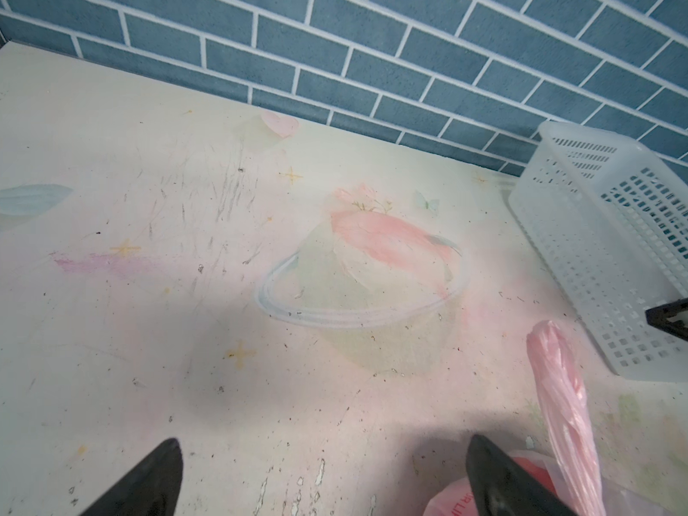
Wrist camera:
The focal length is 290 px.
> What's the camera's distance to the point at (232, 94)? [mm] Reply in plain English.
Approximately 428 millimetres.
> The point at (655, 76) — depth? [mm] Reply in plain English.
That's 474 millimetres.
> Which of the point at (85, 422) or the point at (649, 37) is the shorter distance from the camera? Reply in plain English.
The point at (85, 422).
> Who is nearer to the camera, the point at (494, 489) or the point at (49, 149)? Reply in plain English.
The point at (494, 489), it seems.
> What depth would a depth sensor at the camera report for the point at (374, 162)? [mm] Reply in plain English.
437 millimetres from the camera.
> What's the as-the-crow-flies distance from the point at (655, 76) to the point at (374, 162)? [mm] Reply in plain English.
Approximately 426 millimetres.
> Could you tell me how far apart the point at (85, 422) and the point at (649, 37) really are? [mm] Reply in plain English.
Around 731 millimetres, point to point.
